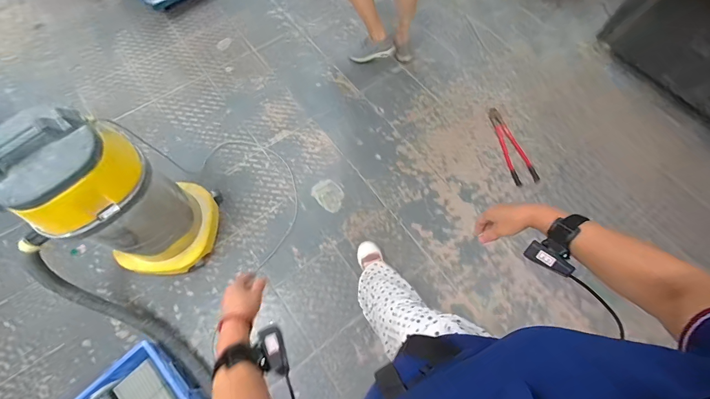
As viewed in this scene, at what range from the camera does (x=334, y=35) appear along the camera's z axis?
1896 mm

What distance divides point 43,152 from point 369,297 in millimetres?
995

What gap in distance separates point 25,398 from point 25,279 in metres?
0.471

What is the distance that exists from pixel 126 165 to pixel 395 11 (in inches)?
55.55

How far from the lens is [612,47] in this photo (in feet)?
6.079

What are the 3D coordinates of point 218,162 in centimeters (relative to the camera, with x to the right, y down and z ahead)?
(-66.8, -18.3, 157.1)

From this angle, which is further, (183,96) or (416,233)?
(183,96)

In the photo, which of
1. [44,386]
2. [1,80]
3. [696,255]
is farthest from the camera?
[1,80]

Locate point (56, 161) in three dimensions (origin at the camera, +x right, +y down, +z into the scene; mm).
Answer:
(-741, -94, 796)

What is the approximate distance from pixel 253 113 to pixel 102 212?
0.971 meters

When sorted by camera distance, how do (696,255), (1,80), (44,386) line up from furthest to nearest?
(1,80), (696,255), (44,386)

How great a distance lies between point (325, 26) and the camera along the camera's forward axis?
1.923 meters

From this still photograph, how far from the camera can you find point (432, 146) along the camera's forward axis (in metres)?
1.657

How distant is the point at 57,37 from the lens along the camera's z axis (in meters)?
1.911

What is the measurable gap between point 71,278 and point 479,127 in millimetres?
1983

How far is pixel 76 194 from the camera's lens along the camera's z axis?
0.821m

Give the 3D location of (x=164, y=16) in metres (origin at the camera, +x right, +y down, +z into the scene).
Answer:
(-1.146, -1.107, 1.932)

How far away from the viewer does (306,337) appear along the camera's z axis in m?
1.283

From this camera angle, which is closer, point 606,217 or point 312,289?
point 312,289

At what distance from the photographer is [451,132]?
169.1 centimetres

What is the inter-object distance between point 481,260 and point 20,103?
2.481 metres

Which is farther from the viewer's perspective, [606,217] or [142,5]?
[142,5]

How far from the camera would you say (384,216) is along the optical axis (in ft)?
4.854
